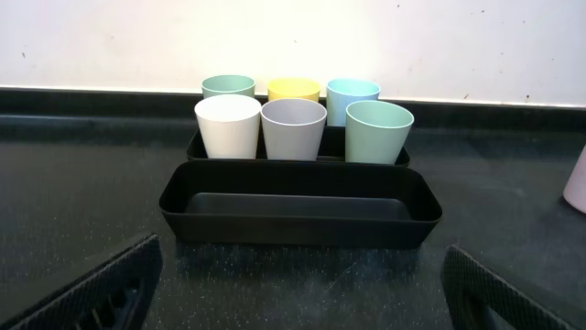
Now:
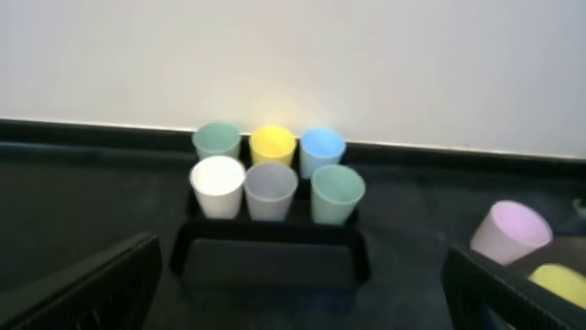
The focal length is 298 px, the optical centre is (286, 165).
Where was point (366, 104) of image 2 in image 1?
[400, 42]
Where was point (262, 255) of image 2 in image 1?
[285, 208]
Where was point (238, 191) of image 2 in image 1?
[254, 124]
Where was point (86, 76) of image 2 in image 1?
[87, 26]
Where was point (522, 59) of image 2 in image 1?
out of view
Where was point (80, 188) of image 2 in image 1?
[69, 150]
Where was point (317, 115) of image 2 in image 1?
[343, 61]
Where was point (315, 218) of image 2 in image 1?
[353, 159]
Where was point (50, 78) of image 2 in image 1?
[50, 31]
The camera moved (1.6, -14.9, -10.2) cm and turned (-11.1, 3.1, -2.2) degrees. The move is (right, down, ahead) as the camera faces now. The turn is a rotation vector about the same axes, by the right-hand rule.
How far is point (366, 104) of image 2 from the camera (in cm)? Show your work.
In image 1: (400, 42)
Lens distortion: small
With the camera's turn undone = (400, 42) rotated by (11.1, -3.1, 2.2) degrees = (399, -24)
Parallax in y = -24 − 104 = -128 px
Pixels from centre = -24 − 165 = -189 px
Depth = (focal length × move down − pixels from centre × move ahead) ÷ parallax = (298 × (-14.9) − (-189) × (-10.2)) ÷ (-128) = (-4440.2 − 1927.8) ÷ (-128) = -6368 ÷ (-128) = 49.8 cm
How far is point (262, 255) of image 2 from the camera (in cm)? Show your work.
In image 1: (285, 208)
Lens distortion: small
With the camera's turn undone = (285, 208) rotated by (11.1, -3.1, 2.2) degrees = (268, 150)
Parallax in y = 150 − 255 = -105 px
Pixels from centre = 150 − 165 = -15 px
Depth = (focal length × move down − pixels from centre × move ahead) ÷ parallax = (298 × (-14.9) − (-15) × (-10.2)) ÷ (-105) = (-4440.2 − 153) ÷ (-105) = -4593.2 ÷ (-105) = 43.7 cm
